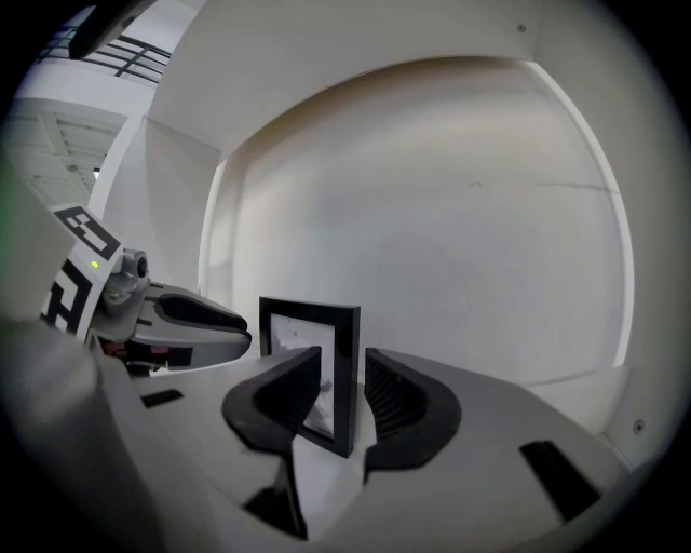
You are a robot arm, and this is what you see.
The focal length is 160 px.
Prompt: What's the depth of the spot at (382, 319) in this frame? (Unit: centimetres)
Response: 17.6 centimetres

Prompt: The spot at (325, 389) and the spot at (203, 355): distance? (Unit: centimetres)
Response: 10.6 centimetres

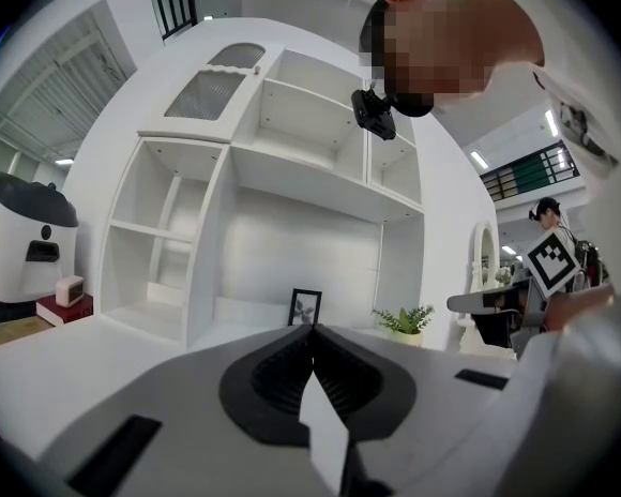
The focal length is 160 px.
Prompt: What's the depth of the spot at (359, 269) in this frame? (Unit: centimetres)
Response: 73.3 centimetres

Prompt: The spot at (299, 241) and the spot at (359, 269): distance? (Unit: centimetres)
Response: 30.7 centimetres

